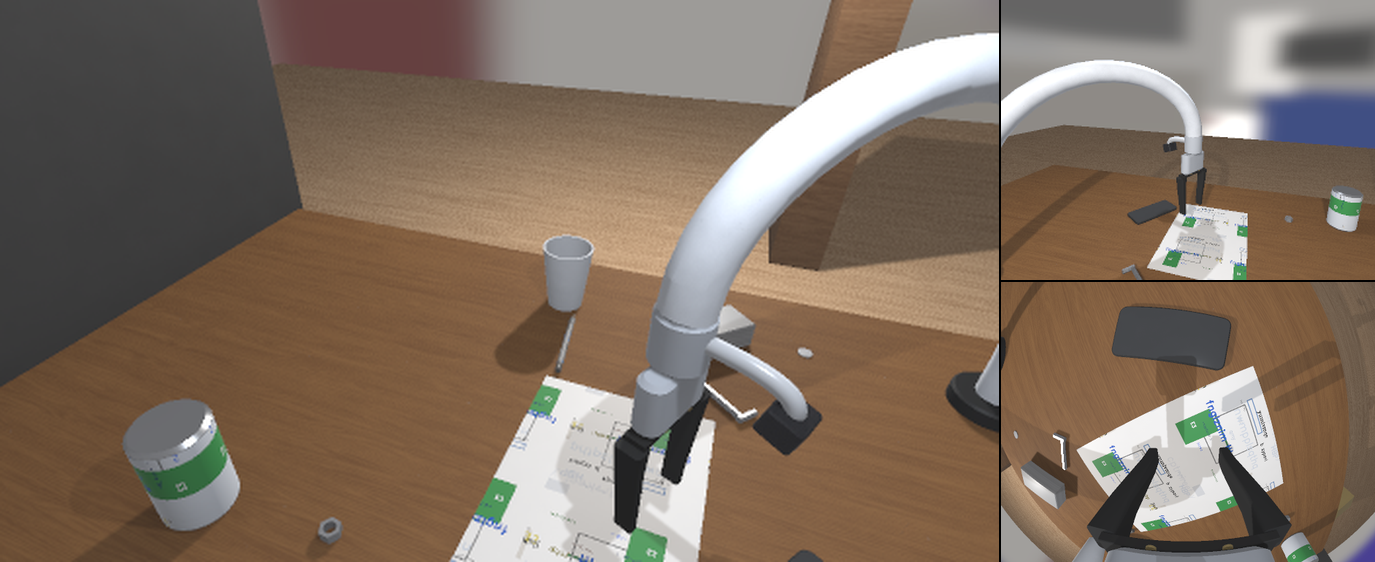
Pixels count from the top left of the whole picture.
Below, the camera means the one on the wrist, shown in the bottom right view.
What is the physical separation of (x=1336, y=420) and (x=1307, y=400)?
97 mm

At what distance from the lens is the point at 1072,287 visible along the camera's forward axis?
0.486 ft

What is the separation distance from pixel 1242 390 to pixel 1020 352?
16.14 inches

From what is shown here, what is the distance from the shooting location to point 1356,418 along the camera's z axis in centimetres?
92.2

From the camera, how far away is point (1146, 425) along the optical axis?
0.21 metres

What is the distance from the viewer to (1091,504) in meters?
0.26

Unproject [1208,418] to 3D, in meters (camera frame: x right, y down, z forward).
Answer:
(0.026, -0.004, 0.209)

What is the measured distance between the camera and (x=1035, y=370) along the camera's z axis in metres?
0.18

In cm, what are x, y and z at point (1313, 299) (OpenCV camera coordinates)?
(21.1, -20.5, 15.4)

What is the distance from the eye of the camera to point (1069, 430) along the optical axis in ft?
0.70

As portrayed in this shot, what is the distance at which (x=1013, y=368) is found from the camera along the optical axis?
0.18m

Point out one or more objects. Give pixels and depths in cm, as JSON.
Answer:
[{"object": "phone", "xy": [1172, 336], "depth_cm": 17.3}, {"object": "cup", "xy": [1090, 552], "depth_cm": 24.2}, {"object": "block", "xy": [1043, 484], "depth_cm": 20.7}, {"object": "can", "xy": [1298, 549], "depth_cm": 24.6}, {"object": "hex key", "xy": [1063, 449], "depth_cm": 21.4}]

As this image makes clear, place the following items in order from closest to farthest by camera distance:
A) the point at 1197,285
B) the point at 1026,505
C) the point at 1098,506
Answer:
the point at 1197,285 < the point at 1098,506 < the point at 1026,505

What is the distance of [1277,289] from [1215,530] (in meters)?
0.44

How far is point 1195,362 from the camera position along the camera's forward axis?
0.597 feet

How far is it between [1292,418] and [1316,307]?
0.20 meters

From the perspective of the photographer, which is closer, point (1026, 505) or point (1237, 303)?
point (1237, 303)

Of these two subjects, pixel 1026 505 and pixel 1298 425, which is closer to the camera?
pixel 1298 425
